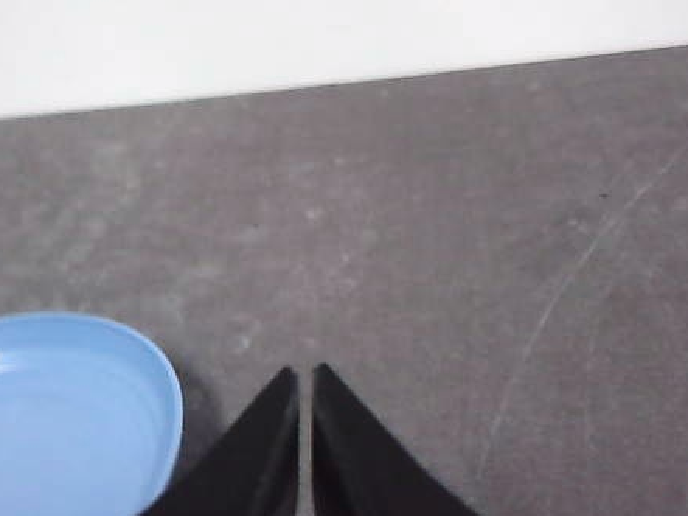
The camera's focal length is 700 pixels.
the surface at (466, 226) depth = 17.5 in.
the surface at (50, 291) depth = 16.8 in.
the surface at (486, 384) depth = 12.7 in.
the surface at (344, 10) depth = 26.5 in.
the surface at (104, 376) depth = 13.1 in.
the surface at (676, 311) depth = 13.9 in.
